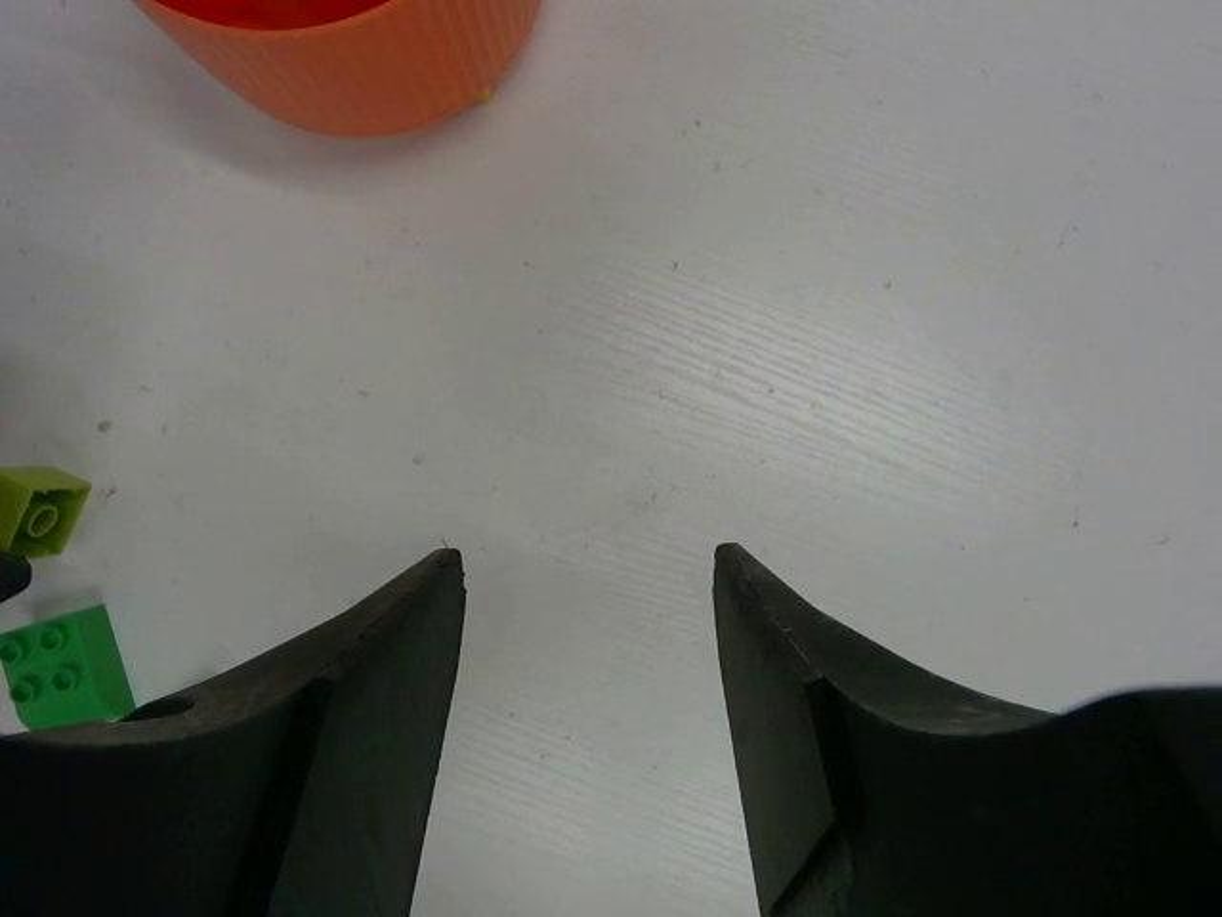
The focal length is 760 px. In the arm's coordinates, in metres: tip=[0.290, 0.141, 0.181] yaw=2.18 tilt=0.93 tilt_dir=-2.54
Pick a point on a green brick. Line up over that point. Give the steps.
Green brick: pixel (41, 497)
Going straight down, the gripper lands at: (600, 533)
Gap right in the image ≈ -0.213 m
Gap up in the image ≈ 0.016 m
Image right, in the arm's axes = (cos(yaw), sin(yaw)) = (cos(2.18), sin(2.18)) = (-0.572, 0.820)
Image up, in the arm's axes = (-sin(yaw), cos(yaw)) = (-0.820, -0.572)
Move = gap right * image right + gap up * image up = -0.213 * (-0.572, 0.820) + 0.016 * (-0.820, -0.572) = (0.109, -0.184) m
New position = tip + move = (0.290, 0.141) + (0.109, -0.184) = (0.399, -0.043) m
Distance to move = sqrt(0.109^2 + (-0.184)^2) = 0.214 m
Lined up already (within 0.02 m)? 0.214 >= 0.02, so no
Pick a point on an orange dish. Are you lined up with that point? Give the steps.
Orange dish: pixel (350, 67)
Going straight down, the gripper lands at: (600, 533)
Gap right in the image ≈ -0.074 m
Gap up in the image ≈ 0.147 m
Image right, in the arm's axes = (cos(yaw), sin(yaw)) = (cos(2.18), sin(2.18)) = (-0.572, 0.820)
Image up, in the arm's axes = (-sin(yaw), cos(yaw)) = (-0.820, -0.572)
Move = gap right * image right + gap up * image up = -0.074 * (-0.572, 0.820) + 0.147 * (-0.820, -0.572) = (-0.078, -0.145) m
New position = tip + move = (0.290, 0.141) + (-0.078, -0.145) = (0.212, -0.004) m
Distance to move = sqrt((-0.078)^2 + (-0.145)^2) = 0.165 m
Lined up (within 0.02 m)? 0.165 >= 0.02, so no
